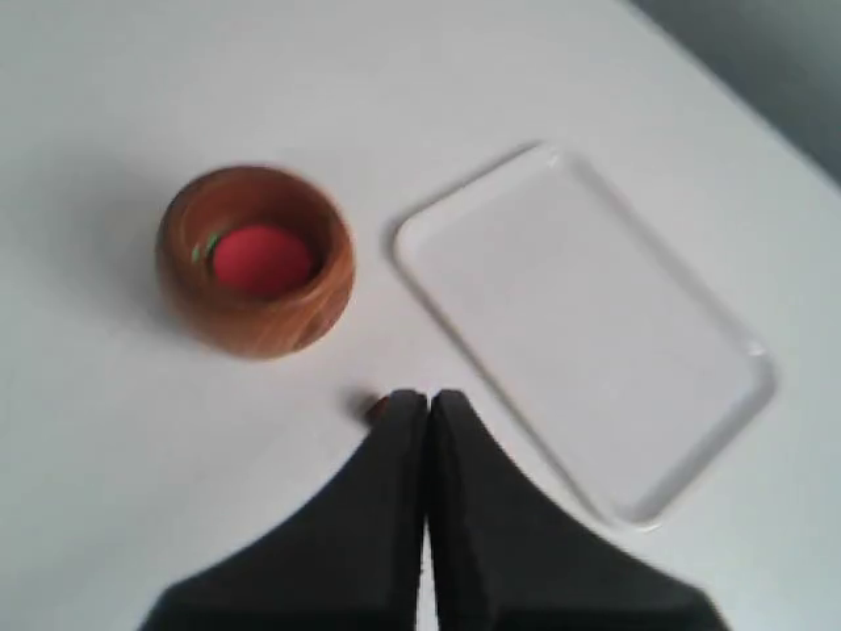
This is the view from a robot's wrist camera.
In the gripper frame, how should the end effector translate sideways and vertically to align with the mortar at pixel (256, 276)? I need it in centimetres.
8.6 cm to the left, 4.1 cm down.
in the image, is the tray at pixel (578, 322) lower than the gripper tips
No.
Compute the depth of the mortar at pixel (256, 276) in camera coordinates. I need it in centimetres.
34.7 cm.
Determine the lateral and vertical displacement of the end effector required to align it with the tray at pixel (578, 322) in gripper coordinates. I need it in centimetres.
12.3 cm to the right, 12.1 cm down.
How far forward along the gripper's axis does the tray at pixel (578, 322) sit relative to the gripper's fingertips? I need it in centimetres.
34.8 cm.
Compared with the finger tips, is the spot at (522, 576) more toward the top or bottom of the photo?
Bottom.
